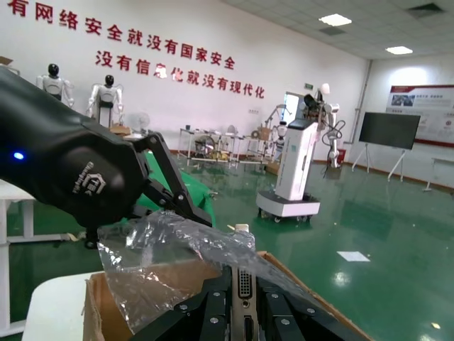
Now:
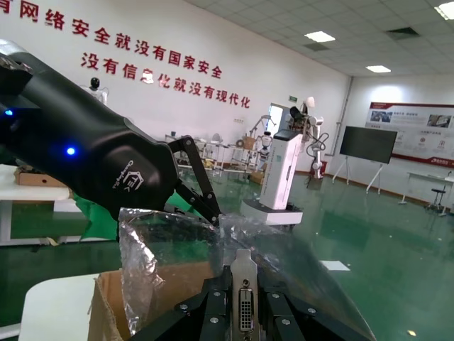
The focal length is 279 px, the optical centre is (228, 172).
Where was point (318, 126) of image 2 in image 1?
[334, 114]
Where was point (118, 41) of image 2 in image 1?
[130, 37]
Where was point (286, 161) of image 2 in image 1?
[301, 151]
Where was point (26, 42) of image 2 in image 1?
[42, 44]
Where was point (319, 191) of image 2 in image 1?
[338, 180]
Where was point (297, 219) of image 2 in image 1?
[314, 209]
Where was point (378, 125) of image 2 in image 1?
[399, 109]
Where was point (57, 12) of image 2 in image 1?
[70, 12]
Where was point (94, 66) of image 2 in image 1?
[108, 63]
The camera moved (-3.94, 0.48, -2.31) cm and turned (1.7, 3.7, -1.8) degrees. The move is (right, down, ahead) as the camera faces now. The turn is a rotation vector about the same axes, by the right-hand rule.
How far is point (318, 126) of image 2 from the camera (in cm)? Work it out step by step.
Same point in image 1: (334, 114)
Lens distortion: small
With the camera's turn undone = (334, 114) rotated by (-1.7, -3.7, 1.8) degrees = (315, 127)
Disparity in x = 315 − 318 = -3 px, too small to triangulate
Depth ≈ 328.0 cm
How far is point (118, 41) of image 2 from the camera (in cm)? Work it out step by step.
Same point in image 1: (130, 37)
Lens distortion: small
With the camera's turn undone = (130, 37) rotated by (-1.7, -3.7, 1.8) degrees = (115, 41)
Disparity in x = 115 − 118 = -3 px, too small to triangulate
Depth ≈ 554.1 cm
